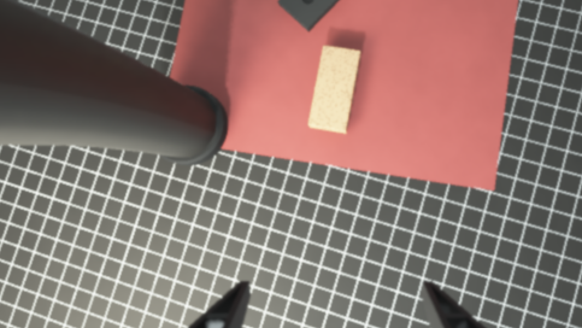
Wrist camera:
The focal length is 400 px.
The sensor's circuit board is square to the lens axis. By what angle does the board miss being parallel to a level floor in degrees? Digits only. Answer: 12
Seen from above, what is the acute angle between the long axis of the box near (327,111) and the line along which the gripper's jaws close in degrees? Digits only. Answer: 79
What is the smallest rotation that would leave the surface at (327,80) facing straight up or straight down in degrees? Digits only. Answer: 0
